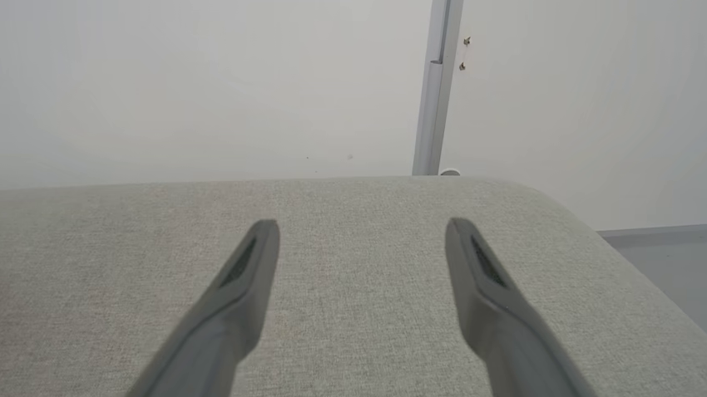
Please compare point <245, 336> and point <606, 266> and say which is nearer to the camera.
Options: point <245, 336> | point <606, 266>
point <245, 336>
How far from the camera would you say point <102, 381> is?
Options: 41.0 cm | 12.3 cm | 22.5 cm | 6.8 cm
22.5 cm
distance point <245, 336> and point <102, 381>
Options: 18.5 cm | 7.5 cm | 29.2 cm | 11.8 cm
18.5 cm
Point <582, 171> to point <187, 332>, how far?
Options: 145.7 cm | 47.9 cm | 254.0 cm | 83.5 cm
83.5 cm
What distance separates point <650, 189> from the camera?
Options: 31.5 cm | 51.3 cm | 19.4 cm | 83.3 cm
83.3 cm
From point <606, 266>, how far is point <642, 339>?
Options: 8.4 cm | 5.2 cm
8.4 cm
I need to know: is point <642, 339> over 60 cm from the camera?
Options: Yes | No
No
